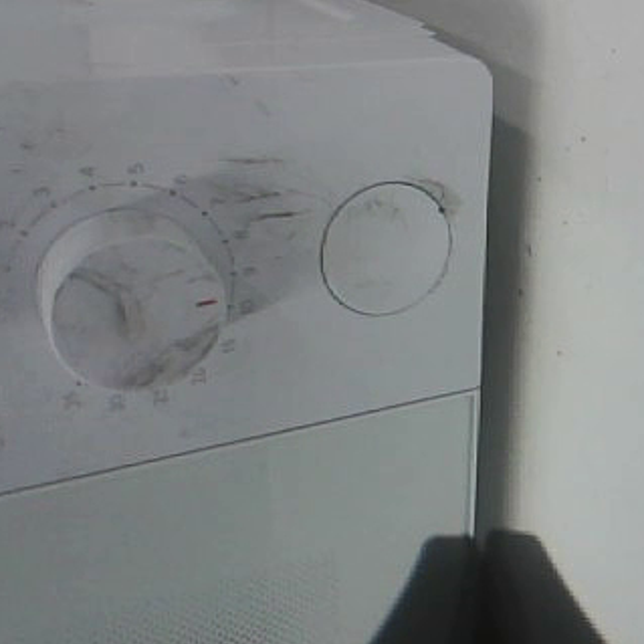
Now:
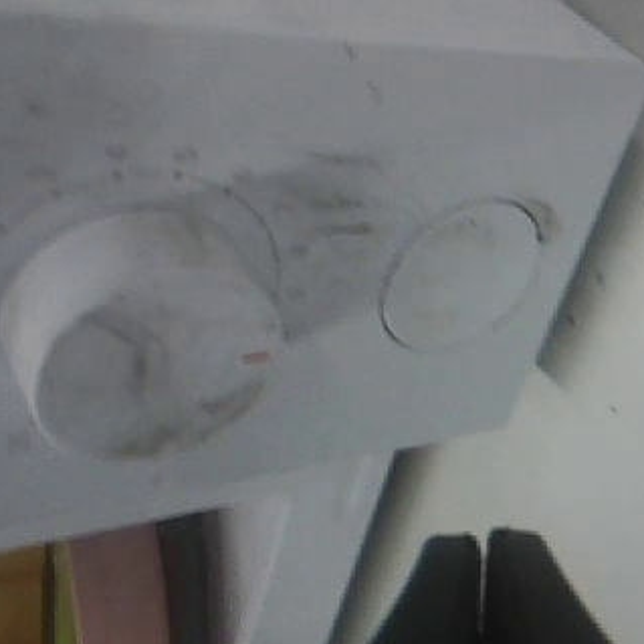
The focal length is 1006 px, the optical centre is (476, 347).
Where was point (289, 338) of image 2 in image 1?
[254, 305]
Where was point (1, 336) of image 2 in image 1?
[37, 312]
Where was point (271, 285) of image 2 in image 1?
[227, 264]
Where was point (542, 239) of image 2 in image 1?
[445, 211]
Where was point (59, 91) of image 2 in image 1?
[40, 135]
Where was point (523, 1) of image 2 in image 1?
[398, 43]
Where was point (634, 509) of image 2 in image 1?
[587, 426]
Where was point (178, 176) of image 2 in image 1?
[135, 186]
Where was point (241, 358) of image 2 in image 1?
[195, 302]
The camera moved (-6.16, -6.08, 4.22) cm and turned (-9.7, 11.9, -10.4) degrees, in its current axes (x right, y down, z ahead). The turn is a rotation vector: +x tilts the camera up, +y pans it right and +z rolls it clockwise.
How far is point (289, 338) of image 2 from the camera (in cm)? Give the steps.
Same point in image 1: (254, 305)
Lens distortion: small
Without the rotation = (254, 305) rotated by (9.7, -11.9, 10.4) degrees = (41, 58)
Shift in y = 58 - 338 = -280 px
Pixels from centre = 58 - 347 = -289 px
Depth = (focal length * move down - pixels from centre * move ahead) / shift = (1006 * (-6.08) - (-289) * 4.22) / (-280) = (-6116.48 - (-1219.58)) / (-280) = -4896.9 / (-280) = 17.5 cm
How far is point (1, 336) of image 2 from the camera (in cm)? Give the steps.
Same point in image 1: (37, 312)
Lens distortion: small
Without the rotation = (37, 312) rotated by (9.7, -11.9, 10.4) degrees = (-225, 10)
Shift in y = 10 - 336 = -326 px
Pixels from centre = 10 - 347 = -337 px
Depth = (focal length * move down - pixels from centre * move ahead) / shift = (1006 * (-6.08) - (-337) * 4.22) / (-326) = (-6116.48 - (-1422.14)) / (-326) = -4694.34 / (-326) = 14.4 cm
